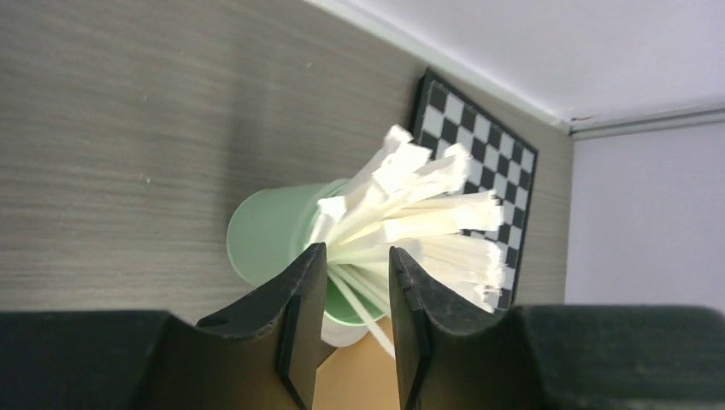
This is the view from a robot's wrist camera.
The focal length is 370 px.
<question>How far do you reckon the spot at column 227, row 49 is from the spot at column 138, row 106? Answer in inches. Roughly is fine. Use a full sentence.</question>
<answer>The spot at column 138, row 106 lies at a distance from the spot at column 227, row 49 of about 4 inches.</answer>
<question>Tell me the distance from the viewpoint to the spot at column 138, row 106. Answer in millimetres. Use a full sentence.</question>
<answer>The estimated depth of the spot at column 138, row 106 from the camera is 314 millimetres.</answer>
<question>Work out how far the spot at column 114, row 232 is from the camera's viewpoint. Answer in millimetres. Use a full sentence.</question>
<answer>Relative to the camera, the spot at column 114, row 232 sits at a depth of 305 millimetres.</answer>
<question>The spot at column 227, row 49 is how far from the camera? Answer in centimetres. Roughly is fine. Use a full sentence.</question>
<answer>The spot at column 227, row 49 is at a depth of 36 centimetres.</answer>
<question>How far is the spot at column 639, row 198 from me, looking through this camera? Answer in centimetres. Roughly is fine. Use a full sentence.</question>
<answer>The spot at column 639, row 198 has a depth from the camera of 75 centimetres.</answer>
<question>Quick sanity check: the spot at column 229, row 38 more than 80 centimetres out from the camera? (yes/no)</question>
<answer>No.</answer>
